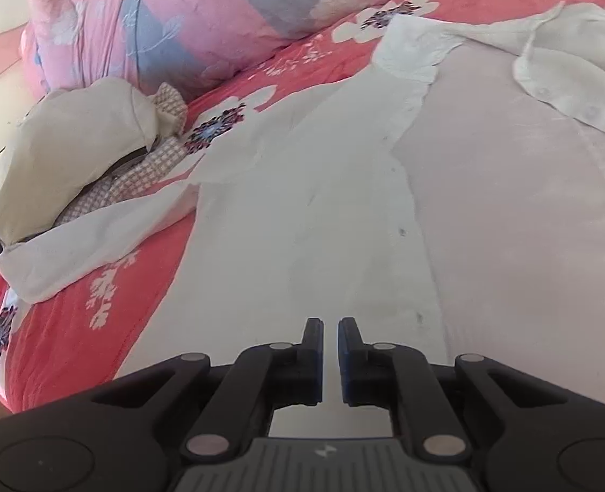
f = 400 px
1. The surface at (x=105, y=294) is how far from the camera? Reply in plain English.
That's 384 millimetres.
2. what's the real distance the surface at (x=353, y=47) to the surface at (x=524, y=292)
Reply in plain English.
Around 571 millimetres, point to point.
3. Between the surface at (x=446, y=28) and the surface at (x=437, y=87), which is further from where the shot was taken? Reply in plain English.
Probably the surface at (x=446, y=28).
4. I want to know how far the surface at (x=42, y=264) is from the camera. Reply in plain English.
Depth: 469 millimetres.
